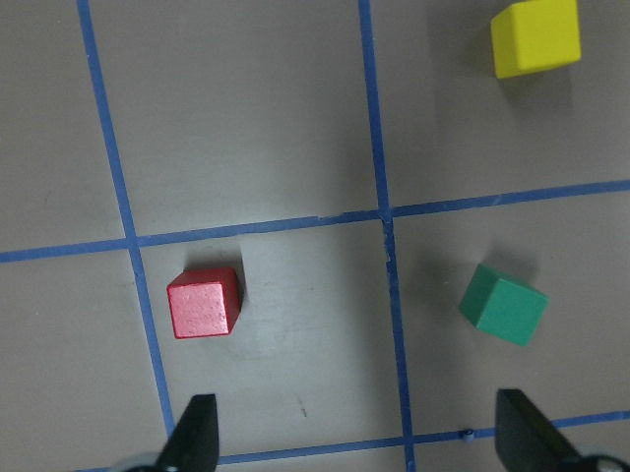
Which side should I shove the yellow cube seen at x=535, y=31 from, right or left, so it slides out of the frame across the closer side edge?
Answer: left
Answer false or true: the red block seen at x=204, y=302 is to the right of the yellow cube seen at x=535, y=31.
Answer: false
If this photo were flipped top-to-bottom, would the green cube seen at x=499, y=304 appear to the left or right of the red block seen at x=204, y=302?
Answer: right
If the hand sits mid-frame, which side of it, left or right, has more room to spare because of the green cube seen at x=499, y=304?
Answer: left
